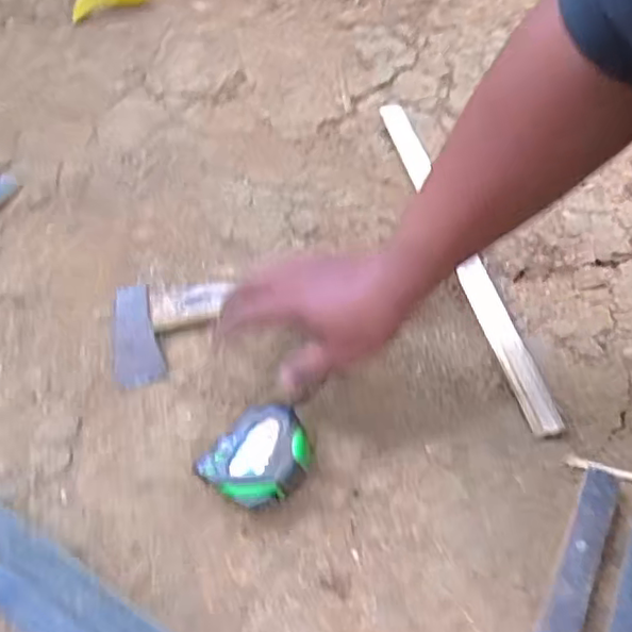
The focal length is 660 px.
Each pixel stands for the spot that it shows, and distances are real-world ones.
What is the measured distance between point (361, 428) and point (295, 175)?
0.957 feet

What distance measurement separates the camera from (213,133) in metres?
0.74

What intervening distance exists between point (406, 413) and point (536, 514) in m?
0.13

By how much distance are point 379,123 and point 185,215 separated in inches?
9.52

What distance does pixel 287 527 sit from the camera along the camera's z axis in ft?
1.71

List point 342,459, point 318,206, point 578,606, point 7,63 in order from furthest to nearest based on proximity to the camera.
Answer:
point 7,63 → point 318,206 → point 342,459 → point 578,606

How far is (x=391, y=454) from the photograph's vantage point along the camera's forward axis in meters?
0.54

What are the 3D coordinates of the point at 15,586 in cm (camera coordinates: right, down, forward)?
(-20.7, 18.6, 47.2)

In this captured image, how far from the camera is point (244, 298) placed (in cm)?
50.5

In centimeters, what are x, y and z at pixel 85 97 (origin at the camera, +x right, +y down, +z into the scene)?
(-28.0, -26.6, 79.4)

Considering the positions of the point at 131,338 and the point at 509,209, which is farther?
the point at 131,338

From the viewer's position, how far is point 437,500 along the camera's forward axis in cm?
51.4

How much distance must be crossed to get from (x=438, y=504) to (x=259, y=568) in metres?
0.14

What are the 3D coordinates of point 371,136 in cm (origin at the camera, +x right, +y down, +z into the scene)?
(6.3, -20.1, 73.2)

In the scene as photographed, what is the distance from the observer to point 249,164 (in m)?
0.71

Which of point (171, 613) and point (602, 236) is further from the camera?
point (602, 236)

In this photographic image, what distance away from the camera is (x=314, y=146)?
725 millimetres

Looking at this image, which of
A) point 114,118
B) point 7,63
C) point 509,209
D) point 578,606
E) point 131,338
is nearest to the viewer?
point 509,209

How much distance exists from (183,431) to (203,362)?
0.202 feet

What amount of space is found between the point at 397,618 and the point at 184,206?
43.6 centimetres

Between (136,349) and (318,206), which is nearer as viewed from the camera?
(136,349)

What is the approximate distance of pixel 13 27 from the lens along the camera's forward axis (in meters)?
0.87

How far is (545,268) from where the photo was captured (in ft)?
2.09
